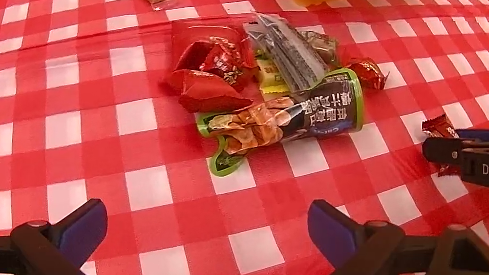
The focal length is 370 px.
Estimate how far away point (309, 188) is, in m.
0.237
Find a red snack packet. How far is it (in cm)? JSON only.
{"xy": [202, 92], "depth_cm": 23.5}
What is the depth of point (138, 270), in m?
0.200
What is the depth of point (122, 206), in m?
0.223
